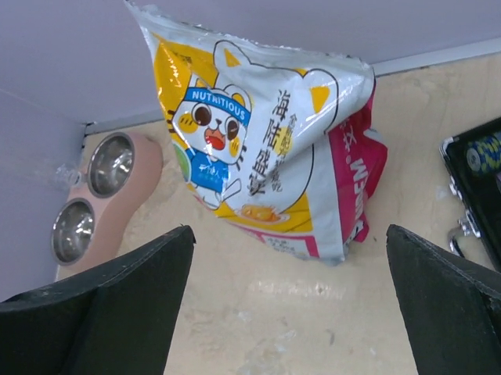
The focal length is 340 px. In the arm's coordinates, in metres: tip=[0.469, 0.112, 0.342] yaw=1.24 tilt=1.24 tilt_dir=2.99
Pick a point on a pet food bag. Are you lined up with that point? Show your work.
Pet food bag: pixel (282, 151)
Going straight down, the gripper lands at: (407, 301)
Offset right in the picture: about -0.055 m
Offset up in the picture: about 0.112 m
Picture right, in the arm's axes = (cos(yaw), sin(yaw)) = (cos(1.24), sin(1.24)) = (0.325, 0.946)
Picture up, in the arm's axes = (-sin(yaw), cos(yaw)) = (-0.946, 0.325)
Move = offset right * picture right + offset up * picture up = -0.055 * (0.325, 0.946) + 0.112 * (-0.946, 0.325) = (-0.124, -0.016) m
Goal = tip + move = (0.469, 0.112) + (-0.124, -0.016) = (0.345, 0.096) m
Distance to move = sqrt((-0.124)^2 + (-0.016)^2) = 0.125 m
Lined up (within 0.02 m)? 0.125 >= 0.02, so no
